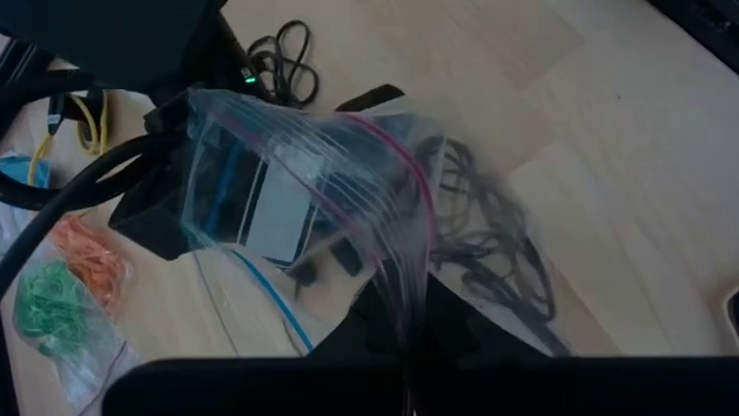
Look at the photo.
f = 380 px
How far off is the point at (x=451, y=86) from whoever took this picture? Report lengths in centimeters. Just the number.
24.1
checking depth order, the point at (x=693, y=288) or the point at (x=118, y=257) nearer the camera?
point at (x=693, y=288)
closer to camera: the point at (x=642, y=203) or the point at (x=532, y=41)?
point at (x=642, y=203)
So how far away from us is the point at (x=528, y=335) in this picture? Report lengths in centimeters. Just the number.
20.6
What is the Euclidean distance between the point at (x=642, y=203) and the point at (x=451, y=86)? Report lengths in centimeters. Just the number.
12.5
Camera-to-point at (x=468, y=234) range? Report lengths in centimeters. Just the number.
22.5
